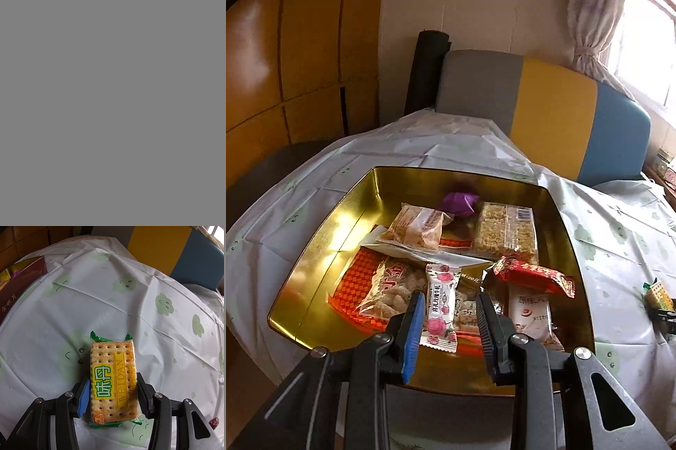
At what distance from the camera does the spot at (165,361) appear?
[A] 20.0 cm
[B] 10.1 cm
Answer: [A]
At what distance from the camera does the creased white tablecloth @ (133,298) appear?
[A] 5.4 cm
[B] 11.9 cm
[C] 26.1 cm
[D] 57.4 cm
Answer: [C]
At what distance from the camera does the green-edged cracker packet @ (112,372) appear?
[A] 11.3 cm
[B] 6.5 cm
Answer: [A]
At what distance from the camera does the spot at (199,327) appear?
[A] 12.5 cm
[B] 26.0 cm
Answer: [B]
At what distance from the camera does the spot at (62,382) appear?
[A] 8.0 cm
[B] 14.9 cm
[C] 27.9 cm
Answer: [B]
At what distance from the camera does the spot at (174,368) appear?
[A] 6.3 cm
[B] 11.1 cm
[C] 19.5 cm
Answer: [C]
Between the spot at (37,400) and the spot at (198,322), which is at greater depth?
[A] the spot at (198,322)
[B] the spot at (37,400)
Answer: [A]
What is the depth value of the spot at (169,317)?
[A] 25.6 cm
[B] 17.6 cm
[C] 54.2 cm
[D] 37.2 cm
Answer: [A]
